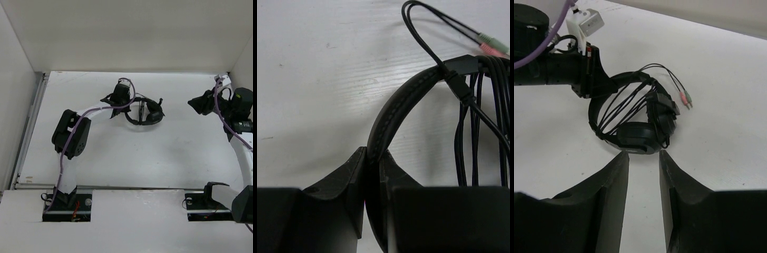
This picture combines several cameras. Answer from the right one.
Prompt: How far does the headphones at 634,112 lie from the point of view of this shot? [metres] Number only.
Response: 0.454

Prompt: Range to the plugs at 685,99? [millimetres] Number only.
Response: 458

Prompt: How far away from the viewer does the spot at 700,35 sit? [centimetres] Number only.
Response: 53.5

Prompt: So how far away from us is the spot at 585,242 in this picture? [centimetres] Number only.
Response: 6.1

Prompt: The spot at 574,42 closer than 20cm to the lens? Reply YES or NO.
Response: NO.

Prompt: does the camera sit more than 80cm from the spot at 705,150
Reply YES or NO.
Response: NO.

